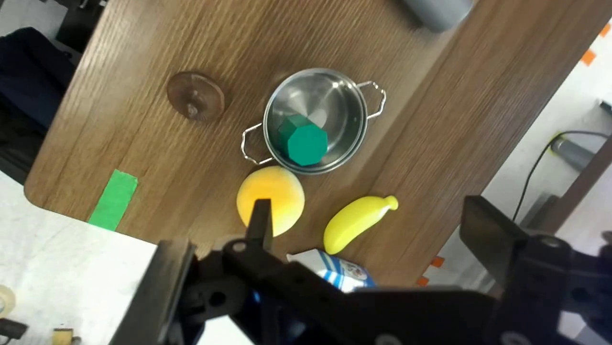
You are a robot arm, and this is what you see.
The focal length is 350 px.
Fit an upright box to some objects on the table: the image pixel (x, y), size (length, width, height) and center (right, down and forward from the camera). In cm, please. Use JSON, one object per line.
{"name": "brown wooden disc", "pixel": [196, 96], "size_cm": [4.4, 3.5, 3.0], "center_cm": [-8.9, -6.4, 28.8]}
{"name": "yellow banana", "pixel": [360, 214], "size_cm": [9.3, 3.4, 2.4], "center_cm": [5.4, 4.9, 38.1]}

